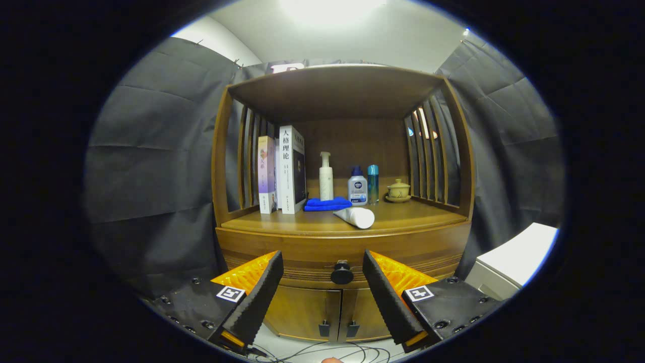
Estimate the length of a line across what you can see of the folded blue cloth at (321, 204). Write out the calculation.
Real span ≈ 13.3 cm
Edges: (304, 205), (351, 203)
Span in the image = √((351 − 304)² + (205 − 203)²) = 47 px
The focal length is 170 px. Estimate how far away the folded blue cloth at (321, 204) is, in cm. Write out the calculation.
Distance = focal length × real span ÷ span in the image = 170 × 13.3 ÷ 47 = 48.1 cm
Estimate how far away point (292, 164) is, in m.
0.425
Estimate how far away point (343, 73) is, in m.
0.297
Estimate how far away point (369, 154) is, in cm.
61.5
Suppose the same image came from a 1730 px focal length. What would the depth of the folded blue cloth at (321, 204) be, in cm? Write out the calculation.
Distance = focal length × real span ÷ span in the image = 1730 × 13.3 ÷ 47 = 489.6 cm
